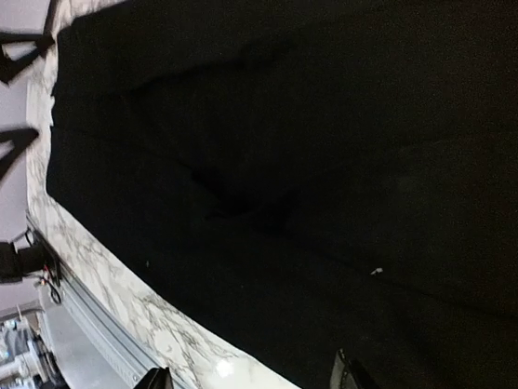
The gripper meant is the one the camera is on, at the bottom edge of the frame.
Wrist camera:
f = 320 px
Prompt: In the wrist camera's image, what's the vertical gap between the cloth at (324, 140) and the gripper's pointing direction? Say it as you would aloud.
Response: Six centimetres up

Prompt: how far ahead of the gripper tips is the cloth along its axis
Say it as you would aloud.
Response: Ten centimetres

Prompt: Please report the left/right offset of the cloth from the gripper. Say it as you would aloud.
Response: Four centimetres right

